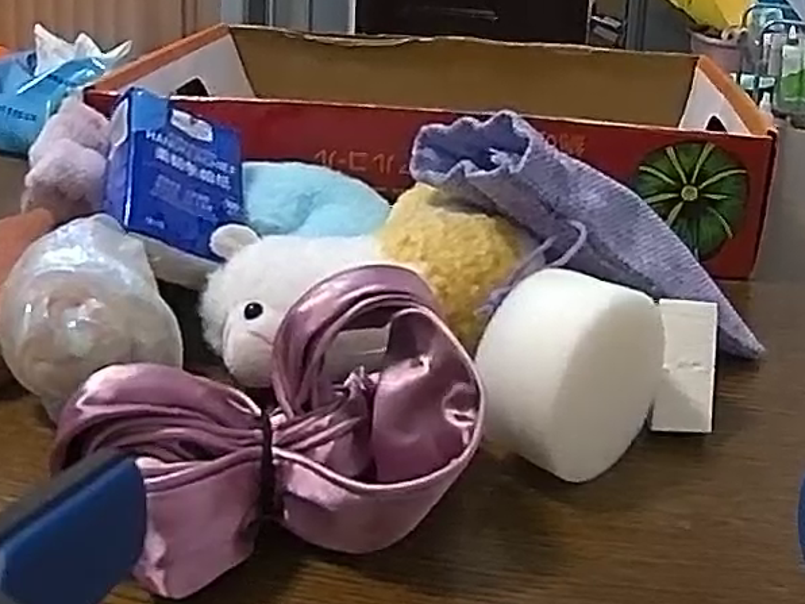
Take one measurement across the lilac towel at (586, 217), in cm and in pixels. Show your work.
Physical size ≈ 12.8 cm
Opposite edges: (432, 127), (726, 298)
Size in pixels = √((726 - 432)² + (298 - 127)²) = 340 px
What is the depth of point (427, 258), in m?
0.334
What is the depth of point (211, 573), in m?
0.228
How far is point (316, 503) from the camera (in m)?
0.243
